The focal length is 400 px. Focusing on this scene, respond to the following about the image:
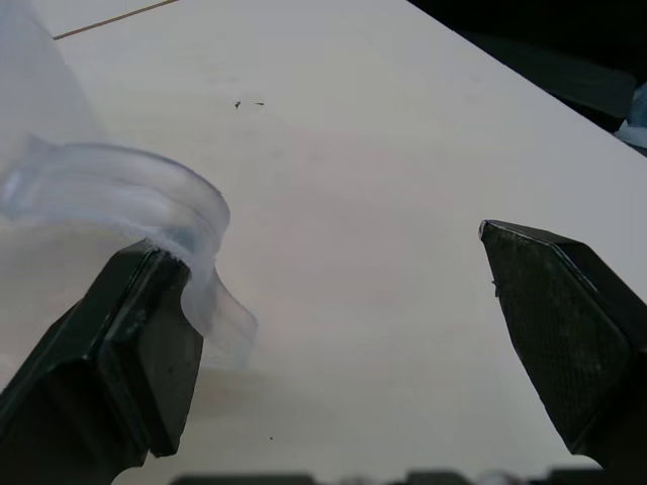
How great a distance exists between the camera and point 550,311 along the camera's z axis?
72mm

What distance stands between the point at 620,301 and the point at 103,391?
8.0cm

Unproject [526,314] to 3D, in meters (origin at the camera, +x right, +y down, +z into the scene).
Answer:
(0.041, 0.015, 0.080)

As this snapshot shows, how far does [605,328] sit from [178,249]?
0.07m

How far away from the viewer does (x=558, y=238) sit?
0.249ft

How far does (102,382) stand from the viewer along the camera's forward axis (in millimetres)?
56

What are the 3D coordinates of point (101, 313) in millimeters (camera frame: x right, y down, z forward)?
(-34, 12, 61)

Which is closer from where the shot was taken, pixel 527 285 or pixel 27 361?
pixel 27 361

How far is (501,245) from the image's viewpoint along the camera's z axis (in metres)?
0.09

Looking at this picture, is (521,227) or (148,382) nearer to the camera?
(148,382)

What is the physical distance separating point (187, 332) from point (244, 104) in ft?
0.61

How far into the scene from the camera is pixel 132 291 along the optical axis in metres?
0.06

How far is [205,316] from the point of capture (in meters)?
0.08

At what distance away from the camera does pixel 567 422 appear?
6.8cm

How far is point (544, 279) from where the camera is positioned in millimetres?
74

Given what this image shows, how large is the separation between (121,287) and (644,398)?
0.08 m

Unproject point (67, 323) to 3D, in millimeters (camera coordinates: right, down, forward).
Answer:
(-40, 13, 61)

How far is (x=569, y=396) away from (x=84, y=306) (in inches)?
3.26

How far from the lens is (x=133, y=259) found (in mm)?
70

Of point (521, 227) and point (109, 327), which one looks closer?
point (109, 327)

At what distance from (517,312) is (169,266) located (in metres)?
0.07
